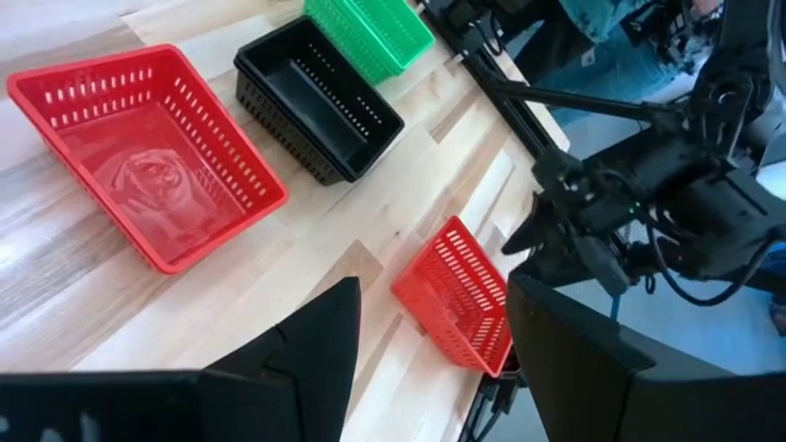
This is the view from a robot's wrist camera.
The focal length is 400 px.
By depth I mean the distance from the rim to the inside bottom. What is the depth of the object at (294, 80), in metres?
0.056 meters
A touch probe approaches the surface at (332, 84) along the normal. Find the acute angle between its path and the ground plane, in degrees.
10 deg
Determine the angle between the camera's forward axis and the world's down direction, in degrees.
44 deg
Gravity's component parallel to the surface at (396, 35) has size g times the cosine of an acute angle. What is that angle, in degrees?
11 deg
